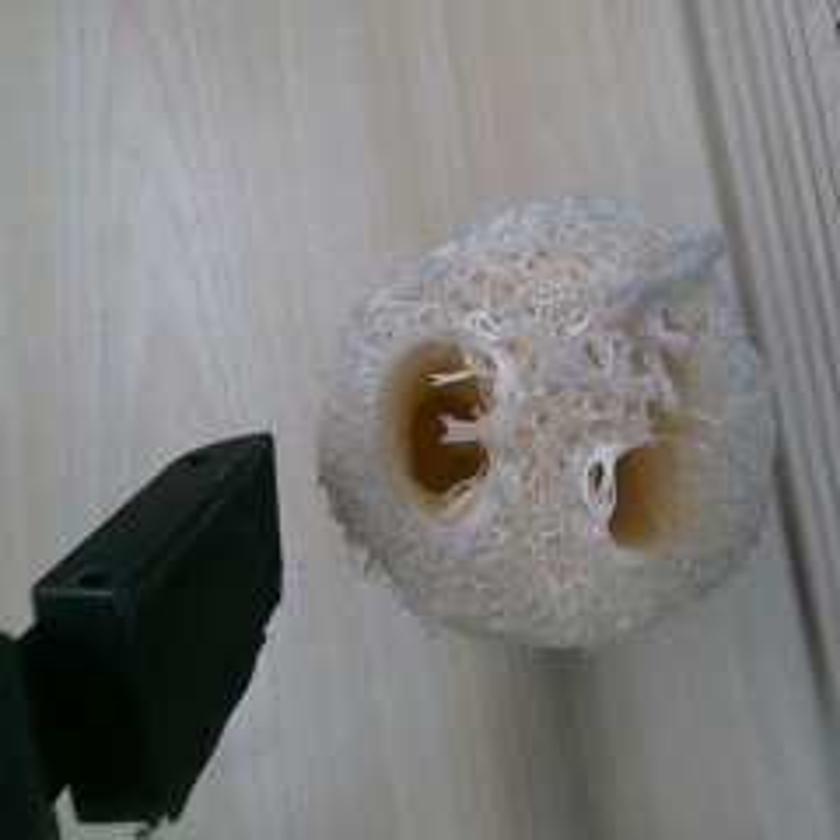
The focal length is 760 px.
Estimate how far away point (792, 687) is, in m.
0.175
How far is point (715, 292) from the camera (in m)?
0.102
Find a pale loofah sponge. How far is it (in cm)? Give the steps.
Pixel: (547, 432)
Opposite edges: (334, 504), (756, 355)
Apparent span = sqrt((756 - 334)**2 + (504 - 355)**2) = 448 px
True span ~ 6.2 cm
Distance = focal length * true span / apparent span = 760 * 6.2 / 448 = 10.5 cm
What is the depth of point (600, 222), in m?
0.105
